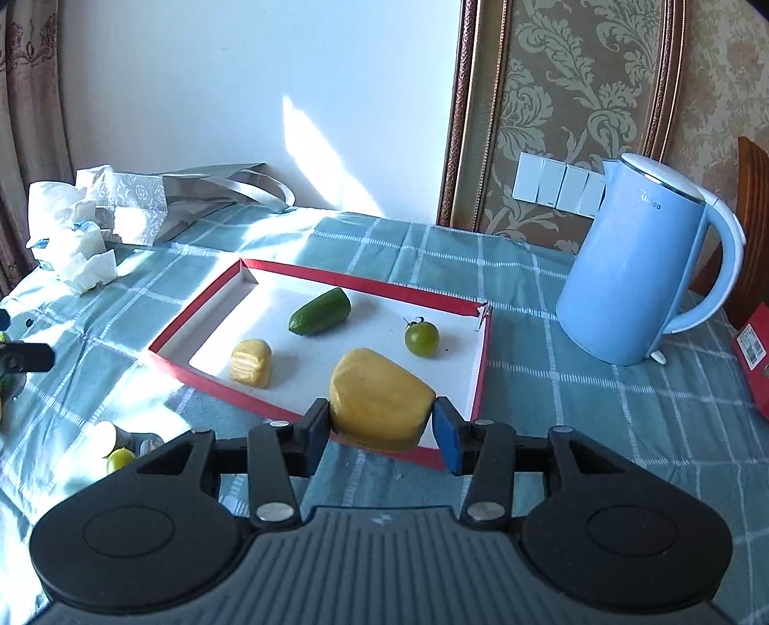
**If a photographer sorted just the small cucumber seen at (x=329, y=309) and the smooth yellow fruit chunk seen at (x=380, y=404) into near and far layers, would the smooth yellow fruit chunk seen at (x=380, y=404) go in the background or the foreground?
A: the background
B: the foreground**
B

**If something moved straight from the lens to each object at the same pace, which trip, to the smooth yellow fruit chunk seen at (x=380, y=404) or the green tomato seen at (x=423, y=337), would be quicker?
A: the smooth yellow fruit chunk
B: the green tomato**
A

